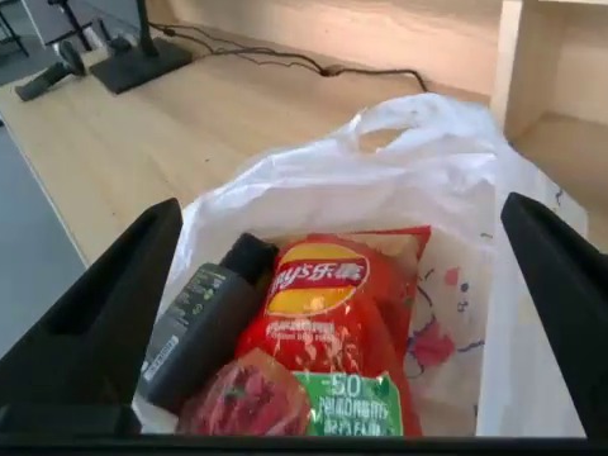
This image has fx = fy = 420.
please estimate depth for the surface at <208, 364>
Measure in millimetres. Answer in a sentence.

Seen from the camera, the surface at <208, 364> lies at a depth of 253mm.

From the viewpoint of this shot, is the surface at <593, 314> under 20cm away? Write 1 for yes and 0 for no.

1

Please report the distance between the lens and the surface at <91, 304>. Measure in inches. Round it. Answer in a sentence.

The z-distance from the camera to the surface at <91, 304> is 3in.

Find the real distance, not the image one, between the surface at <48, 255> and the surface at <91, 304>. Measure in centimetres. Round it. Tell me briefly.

Straight-line distance, the surface at <48, 255> to the surface at <91, 304>: 201cm.

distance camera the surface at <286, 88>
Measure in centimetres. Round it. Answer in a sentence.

The surface at <286, 88> has a depth from the camera of 64cm.

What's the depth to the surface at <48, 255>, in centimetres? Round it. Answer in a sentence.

Along the camera's viewing axis, the surface at <48, 255> is 180cm out.

